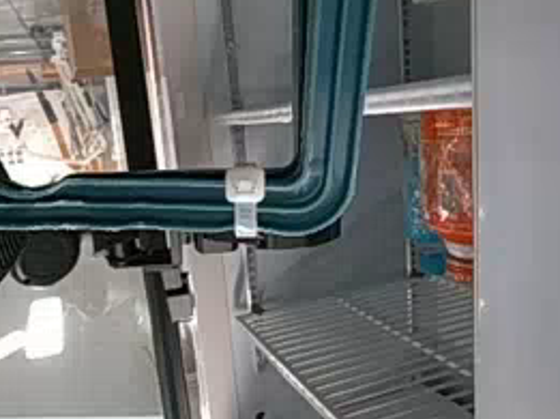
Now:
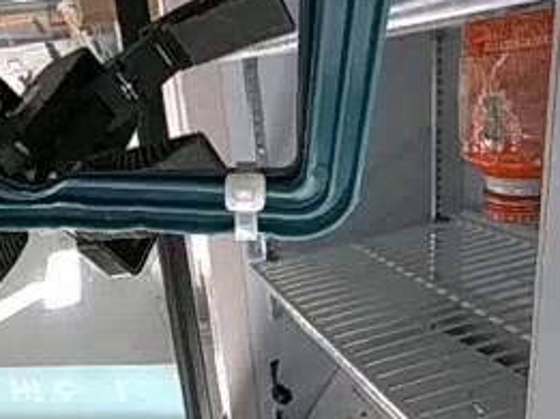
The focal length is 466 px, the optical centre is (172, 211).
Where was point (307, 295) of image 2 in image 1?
[292, 347]
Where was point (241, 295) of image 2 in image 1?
[227, 347]
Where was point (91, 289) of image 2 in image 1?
[74, 339]
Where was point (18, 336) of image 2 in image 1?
[4, 386]
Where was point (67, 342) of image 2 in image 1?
[54, 393]
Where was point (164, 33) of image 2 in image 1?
moved
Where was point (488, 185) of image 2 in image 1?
[448, 249]
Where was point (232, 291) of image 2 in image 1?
[219, 342]
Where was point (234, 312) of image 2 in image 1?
[221, 364]
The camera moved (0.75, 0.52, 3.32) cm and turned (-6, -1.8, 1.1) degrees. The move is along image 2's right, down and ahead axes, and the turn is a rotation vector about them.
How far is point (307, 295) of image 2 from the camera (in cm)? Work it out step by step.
Same point in image 1: (292, 347)
Lens distortion: small
Corrected for the turn = (292, 347) rotated by (6, 1.8, -1.1) degrees = (307, 294)
Shift in y = 294 − 295 = -1 px, too small to triangulate
Depth by eye ≈ 55.0 cm
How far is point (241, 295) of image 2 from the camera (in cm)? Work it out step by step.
Same point in image 1: (227, 347)
Lens distortion: small
Corrected for the turn = (227, 347) rotated by (6, 1.8, -1.1) degrees = (242, 295)
Shift in x = 242 − 241 = 1 px, too small to triangulate
Depth by eye ≈ 66.9 cm
